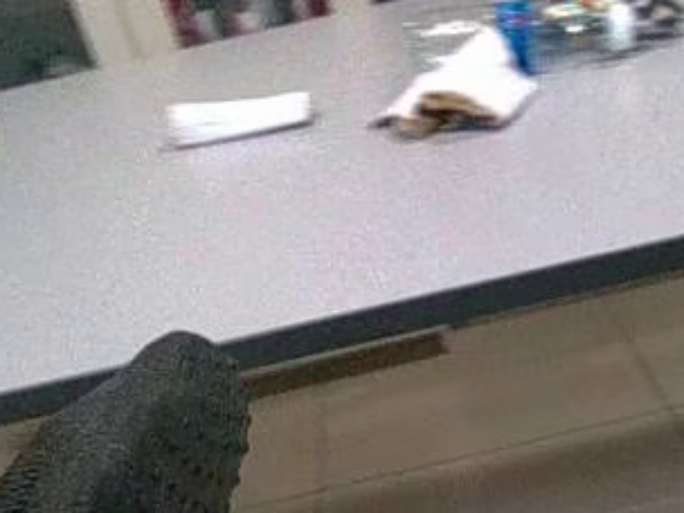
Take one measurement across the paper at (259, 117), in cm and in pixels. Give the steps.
Physical size ≈ 9.9 cm
Endpoints: (168, 127), (311, 112)
Apparent size = √((311 - 168)² + (127 - 112)²) = 144 px
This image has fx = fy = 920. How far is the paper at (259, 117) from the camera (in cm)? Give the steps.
Depth = focal length · physical size / apparent size = 920 · 9.9 / 144 = 63.2 cm
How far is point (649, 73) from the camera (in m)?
0.566
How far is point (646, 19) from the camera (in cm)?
61.8
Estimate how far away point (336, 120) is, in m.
0.613
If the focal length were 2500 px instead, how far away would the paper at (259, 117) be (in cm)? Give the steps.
Depth = focal length · physical size / apparent size = 2500 · 9.9 / 144 = 171.9 cm
